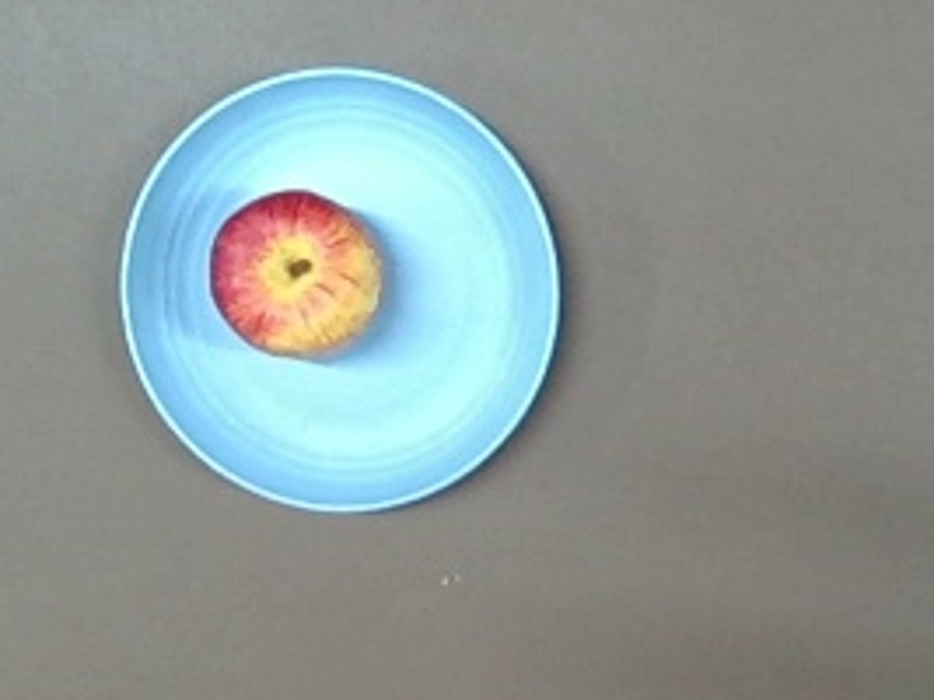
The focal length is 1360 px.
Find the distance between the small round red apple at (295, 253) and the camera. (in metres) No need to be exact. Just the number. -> 0.58
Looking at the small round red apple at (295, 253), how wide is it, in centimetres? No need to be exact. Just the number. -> 7
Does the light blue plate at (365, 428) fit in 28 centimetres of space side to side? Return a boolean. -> True
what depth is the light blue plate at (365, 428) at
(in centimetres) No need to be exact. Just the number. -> 64
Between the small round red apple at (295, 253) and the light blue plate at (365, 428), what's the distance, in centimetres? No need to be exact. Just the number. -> 10
